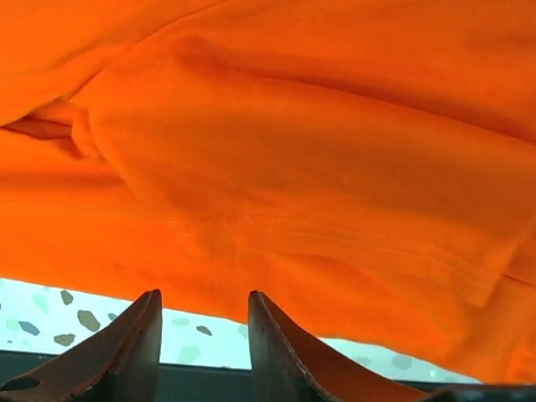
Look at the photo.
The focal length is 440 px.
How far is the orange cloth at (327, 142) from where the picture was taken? 6.6 inches
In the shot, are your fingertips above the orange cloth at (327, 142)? no
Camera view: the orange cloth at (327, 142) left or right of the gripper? right
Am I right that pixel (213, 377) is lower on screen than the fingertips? yes
